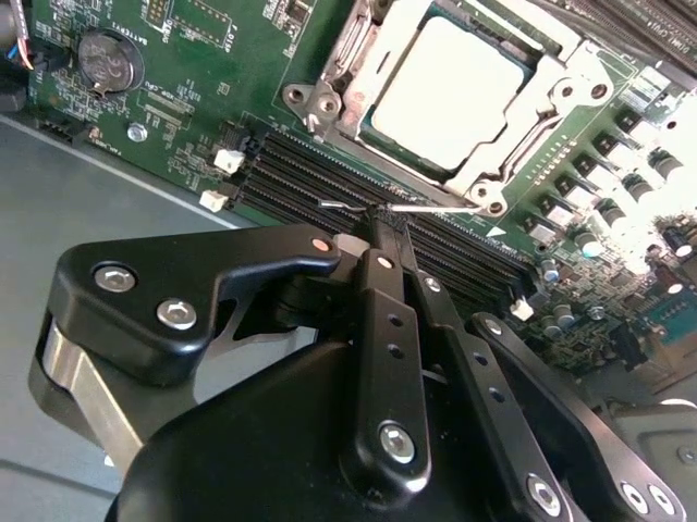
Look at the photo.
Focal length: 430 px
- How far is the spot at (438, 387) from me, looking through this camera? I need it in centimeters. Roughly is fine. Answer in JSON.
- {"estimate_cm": 9}
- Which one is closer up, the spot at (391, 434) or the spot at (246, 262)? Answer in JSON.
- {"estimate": "spot at (391, 434)"}
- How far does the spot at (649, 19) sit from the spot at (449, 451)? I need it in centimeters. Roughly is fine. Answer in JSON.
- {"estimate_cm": 15}
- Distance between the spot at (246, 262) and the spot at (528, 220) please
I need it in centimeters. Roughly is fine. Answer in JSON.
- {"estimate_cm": 14}
